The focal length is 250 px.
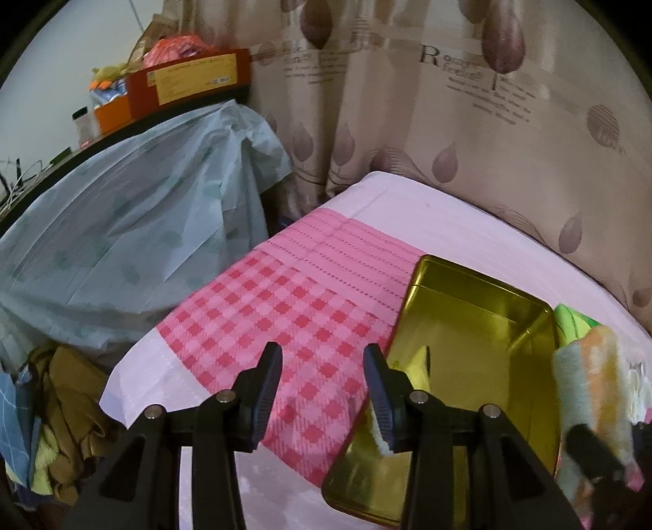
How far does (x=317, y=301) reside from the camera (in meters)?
0.260

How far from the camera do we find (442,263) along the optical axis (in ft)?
0.774

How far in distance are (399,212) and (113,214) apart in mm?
632

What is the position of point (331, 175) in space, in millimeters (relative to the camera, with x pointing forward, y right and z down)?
(495, 22, -220)

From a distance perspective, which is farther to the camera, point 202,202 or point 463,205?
point 202,202

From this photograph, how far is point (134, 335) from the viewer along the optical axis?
0.553 metres

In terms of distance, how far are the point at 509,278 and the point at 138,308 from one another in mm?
807

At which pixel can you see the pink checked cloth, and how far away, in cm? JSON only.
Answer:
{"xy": [285, 309], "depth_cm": 25.3}

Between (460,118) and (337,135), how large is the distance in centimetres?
23.9

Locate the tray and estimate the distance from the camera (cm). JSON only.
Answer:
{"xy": [481, 326], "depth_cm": 23.3}

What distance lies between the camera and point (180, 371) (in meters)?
0.200

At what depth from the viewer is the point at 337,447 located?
0.163 meters

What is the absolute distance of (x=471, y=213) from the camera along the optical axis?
15.48 inches

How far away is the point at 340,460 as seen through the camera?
0.384 ft

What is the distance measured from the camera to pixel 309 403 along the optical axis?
7.39 inches

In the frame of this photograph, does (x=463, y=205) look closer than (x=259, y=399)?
No

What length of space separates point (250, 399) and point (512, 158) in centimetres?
49.2

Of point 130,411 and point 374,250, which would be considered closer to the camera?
point 130,411

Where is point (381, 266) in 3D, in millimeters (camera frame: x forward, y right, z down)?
(298, 73, -17)

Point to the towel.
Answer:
(590, 387)

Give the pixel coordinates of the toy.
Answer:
(381,438)
